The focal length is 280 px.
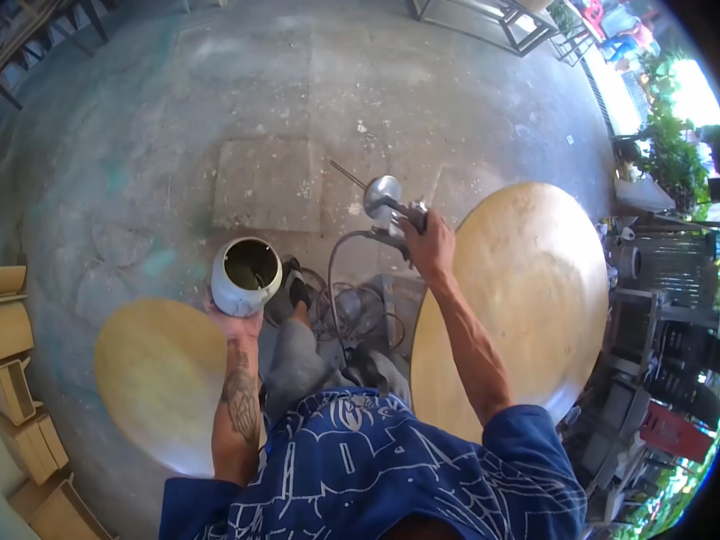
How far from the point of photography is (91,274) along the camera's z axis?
3.203 feet

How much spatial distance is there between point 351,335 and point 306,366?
2.134 ft

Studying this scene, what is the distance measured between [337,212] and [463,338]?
3.185ft

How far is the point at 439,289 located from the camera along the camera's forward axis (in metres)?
0.41

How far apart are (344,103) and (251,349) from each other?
1236 millimetres

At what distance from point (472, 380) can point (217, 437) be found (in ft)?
1.30

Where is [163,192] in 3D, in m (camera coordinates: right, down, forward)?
(-0.955, -0.394, 1.072)

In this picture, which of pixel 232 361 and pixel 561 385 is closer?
pixel 232 361

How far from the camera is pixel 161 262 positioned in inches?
43.38

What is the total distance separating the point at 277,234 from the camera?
3.840 ft

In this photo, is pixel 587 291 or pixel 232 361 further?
pixel 587 291

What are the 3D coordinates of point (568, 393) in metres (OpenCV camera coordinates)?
(1.014, 0.565, 0.931)

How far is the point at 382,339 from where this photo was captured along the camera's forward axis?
1285 mm

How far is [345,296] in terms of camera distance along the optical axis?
4.111 feet

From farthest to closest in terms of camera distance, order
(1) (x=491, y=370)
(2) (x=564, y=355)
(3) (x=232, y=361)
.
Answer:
(2) (x=564, y=355) → (3) (x=232, y=361) → (1) (x=491, y=370)

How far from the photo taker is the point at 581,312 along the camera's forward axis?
935 millimetres

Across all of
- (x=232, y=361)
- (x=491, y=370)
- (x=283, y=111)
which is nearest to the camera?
(x=491, y=370)

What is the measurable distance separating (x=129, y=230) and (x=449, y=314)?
148.8cm

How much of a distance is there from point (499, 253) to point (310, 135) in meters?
0.95

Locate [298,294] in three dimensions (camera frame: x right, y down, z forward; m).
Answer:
(-0.262, 0.105, 1.161)

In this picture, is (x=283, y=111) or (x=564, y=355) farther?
(x=283, y=111)

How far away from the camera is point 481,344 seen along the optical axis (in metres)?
0.37

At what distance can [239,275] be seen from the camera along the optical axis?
49.2cm
